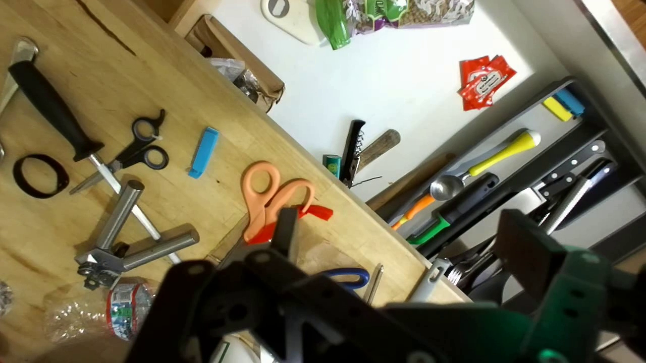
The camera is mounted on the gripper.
Depth to the can opener at (108, 256), please. (Unit: cm) Answer: 46.1
Relative to the spot at (364, 315), how far back does the spot at (24, 342) sit, in cm? Answer: 48.4
As seen in the photo, which lies farther from the camera: the spot at (433, 234) or the spot at (581, 102)? Answer: spot at (433, 234)
